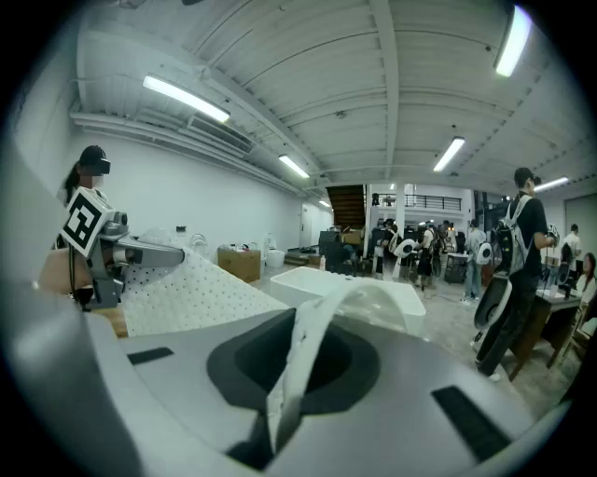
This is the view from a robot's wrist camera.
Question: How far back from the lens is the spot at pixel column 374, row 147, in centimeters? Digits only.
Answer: 245.9

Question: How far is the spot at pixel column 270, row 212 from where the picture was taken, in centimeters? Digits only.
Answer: 441.9

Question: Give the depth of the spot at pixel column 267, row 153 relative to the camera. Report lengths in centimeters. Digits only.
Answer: 298.3

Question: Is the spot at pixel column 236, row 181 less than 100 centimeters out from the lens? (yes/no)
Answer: no

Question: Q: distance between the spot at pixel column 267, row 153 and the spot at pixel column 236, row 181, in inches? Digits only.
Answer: 40.9

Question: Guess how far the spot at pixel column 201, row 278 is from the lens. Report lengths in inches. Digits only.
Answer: 7.9

